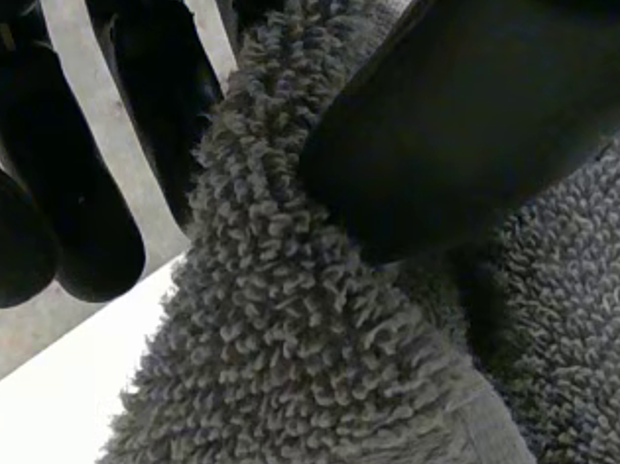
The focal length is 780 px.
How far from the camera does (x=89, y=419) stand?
1.566 feet

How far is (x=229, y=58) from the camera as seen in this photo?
2.630 ft

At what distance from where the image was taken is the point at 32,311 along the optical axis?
2.240 ft

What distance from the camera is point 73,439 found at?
45.8cm

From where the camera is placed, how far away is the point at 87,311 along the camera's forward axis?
27.93 inches

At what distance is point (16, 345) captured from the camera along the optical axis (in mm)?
674

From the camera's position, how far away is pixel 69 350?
0.639 metres
